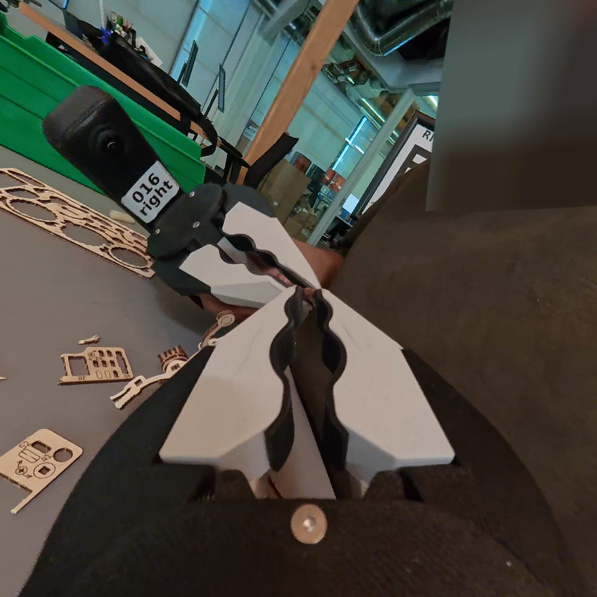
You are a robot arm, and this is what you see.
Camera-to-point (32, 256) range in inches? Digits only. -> 10
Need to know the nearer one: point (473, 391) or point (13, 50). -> point (473, 391)
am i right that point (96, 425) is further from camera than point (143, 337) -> no
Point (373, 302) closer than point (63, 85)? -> yes
